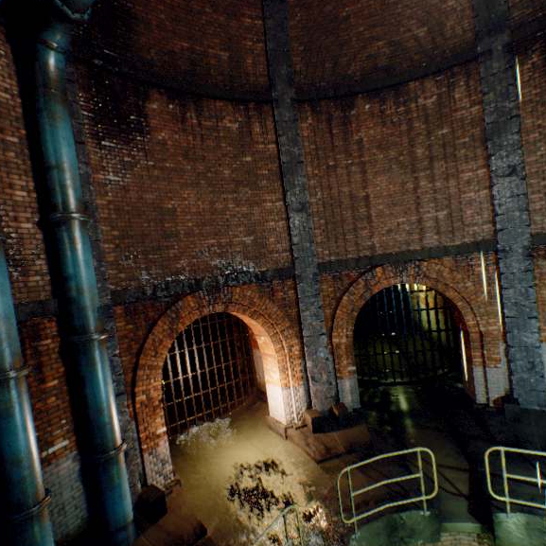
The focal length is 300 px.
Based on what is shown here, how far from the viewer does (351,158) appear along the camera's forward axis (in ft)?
29.5

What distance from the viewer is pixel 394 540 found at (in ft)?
18.5

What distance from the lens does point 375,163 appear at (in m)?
8.93

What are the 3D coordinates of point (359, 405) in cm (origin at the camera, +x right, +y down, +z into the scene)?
(265, 409, 916)

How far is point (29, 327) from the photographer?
513 cm

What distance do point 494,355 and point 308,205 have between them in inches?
258

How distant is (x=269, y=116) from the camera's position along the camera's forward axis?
880 centimetres

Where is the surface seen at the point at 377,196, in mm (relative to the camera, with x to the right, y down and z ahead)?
(3077, -2249, 8951)

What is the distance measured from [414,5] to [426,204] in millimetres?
5311

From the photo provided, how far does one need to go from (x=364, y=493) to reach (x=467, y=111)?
9719 millimetres

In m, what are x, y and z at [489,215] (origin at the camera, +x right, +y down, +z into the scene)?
(5.78, -1.53, 8.02)

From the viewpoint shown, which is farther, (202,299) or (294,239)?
(294,239)

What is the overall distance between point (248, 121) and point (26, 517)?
9.27 meters

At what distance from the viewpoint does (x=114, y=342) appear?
610cm

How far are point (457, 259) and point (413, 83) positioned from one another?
16.7 ft

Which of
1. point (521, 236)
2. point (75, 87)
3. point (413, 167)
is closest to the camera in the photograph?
point (75, 87)

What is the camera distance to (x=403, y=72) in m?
8.57

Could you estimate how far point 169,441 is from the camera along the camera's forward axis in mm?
9576

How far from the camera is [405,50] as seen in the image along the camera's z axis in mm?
8574

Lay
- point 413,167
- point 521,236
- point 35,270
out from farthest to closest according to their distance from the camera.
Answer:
point 413,167, point 521,236, point 35,270

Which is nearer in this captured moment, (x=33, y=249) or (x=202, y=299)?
(x=33, y=249)

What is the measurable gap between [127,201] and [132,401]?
171 inches
